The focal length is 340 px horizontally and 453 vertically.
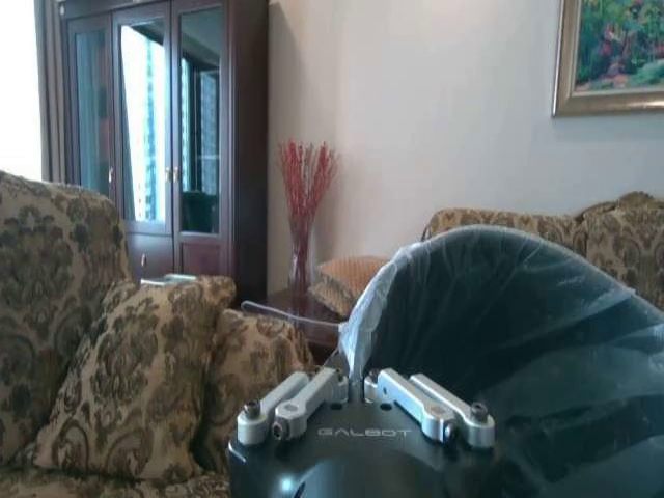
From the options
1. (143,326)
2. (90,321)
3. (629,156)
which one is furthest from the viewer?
(629,156)

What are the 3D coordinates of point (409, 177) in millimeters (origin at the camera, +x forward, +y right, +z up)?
(2166, 468, 349)

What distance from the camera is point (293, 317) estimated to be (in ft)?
5.683

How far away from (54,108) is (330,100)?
2.110 meters

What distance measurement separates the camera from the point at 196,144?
2.230m

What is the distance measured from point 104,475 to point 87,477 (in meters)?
0.037

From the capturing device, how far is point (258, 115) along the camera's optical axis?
2.346 meters

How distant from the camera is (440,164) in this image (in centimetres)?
210.3

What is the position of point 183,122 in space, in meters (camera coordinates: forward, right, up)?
(2.237, -1.020, 0.636)

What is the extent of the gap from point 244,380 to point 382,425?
0.812 m

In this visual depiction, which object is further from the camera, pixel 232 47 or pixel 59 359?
pixel 232 47

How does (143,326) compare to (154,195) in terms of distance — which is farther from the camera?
(154,195)

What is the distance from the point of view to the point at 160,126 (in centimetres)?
230.8

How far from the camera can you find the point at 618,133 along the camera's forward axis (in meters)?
1.809

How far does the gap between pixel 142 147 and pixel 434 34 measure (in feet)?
6.739

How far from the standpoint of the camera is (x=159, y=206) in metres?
2.338

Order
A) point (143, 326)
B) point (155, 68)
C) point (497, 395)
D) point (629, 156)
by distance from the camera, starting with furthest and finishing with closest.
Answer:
point (155, 68) → point (629, 156) → point (143, 326) → point (497, 395)

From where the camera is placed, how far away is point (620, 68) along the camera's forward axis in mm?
1788

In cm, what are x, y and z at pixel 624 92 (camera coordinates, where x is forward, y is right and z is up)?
(178.7, 153.3, 62.7)

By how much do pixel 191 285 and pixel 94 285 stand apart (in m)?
0.348

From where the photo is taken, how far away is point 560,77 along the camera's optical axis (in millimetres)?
1866

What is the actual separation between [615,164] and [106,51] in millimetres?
3300

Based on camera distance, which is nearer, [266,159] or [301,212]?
[301,212]
